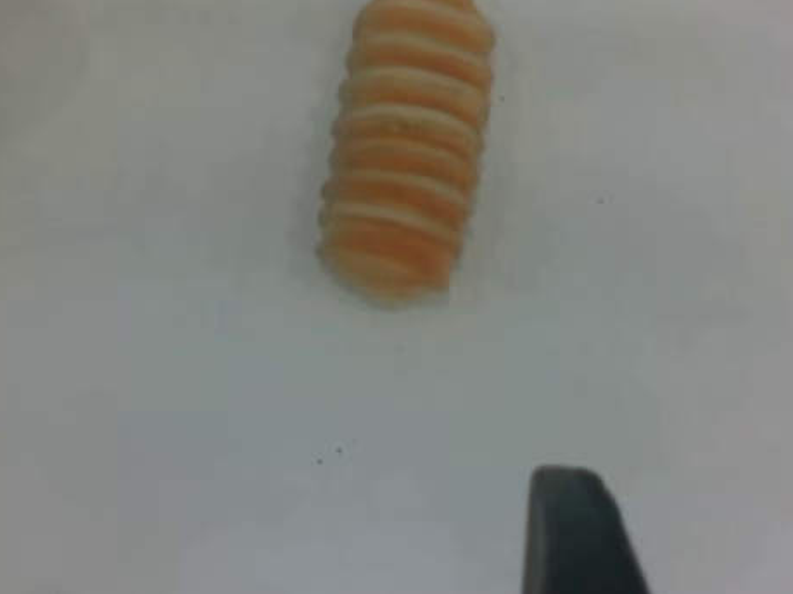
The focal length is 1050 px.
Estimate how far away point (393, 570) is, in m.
0.400
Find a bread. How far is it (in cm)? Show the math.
Position in the image: (408, 137)
Edges: (334, 128), (481, 153)
Span in the image = √((481 − 334)² + (153 − 128)²) = 149 px
Actual span ≈ 6.2 cm
Depth = focal length × actual span / span in the image = 1050 × 6.2 / 149 = 43.7 cm
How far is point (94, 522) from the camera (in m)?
0.412
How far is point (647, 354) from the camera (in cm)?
42.8
